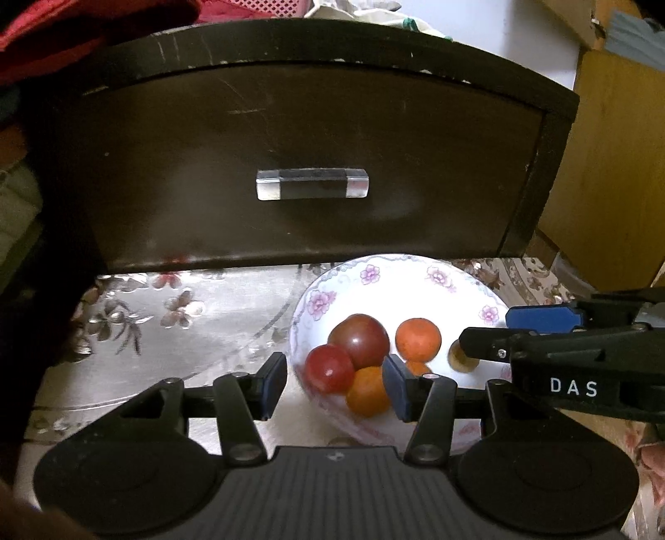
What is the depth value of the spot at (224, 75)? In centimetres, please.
17.8 centimetres

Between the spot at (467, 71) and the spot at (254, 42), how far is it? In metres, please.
0.169 metres

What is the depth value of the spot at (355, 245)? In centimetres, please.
30.5 centimetres

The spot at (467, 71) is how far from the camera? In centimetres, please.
19.2 centimetres

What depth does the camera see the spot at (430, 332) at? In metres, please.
0.217 metres

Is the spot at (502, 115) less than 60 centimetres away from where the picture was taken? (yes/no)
yes

